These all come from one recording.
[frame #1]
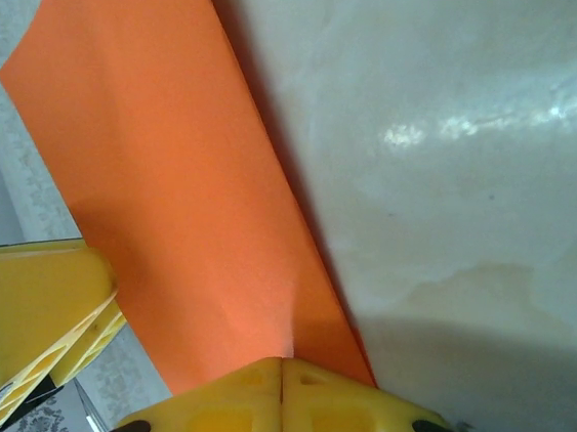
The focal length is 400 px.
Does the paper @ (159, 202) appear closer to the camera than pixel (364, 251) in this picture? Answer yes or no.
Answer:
no
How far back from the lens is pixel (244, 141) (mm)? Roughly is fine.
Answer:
It's roughly 75 mm from the lens.
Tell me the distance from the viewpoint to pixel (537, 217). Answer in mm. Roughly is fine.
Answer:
Looks like 45 mm.
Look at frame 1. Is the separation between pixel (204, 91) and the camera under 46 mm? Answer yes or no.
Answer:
no
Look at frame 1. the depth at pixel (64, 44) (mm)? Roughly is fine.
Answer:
The camera is 108 mm from pixel (64, 44).
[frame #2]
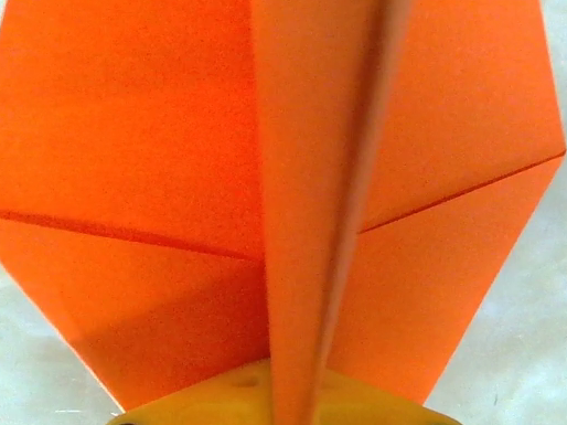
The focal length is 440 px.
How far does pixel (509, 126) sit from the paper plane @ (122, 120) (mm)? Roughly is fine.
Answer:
Best guess: 69 mm.
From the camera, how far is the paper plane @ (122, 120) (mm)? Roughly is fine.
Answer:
Estimated at 74 mm.
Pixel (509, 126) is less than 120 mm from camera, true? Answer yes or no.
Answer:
yes
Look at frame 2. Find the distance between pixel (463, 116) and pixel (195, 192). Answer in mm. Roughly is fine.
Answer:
They're about 50 mm apart.
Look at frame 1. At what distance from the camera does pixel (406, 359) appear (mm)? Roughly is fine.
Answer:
Estimated at 66 mm.
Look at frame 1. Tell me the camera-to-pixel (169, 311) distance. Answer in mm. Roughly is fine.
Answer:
The depth is 122 mm.
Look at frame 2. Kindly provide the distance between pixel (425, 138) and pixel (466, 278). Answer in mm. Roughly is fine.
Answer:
Roughly 30 mm.
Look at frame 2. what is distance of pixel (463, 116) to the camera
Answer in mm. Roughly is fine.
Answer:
Approximately 78 mm.
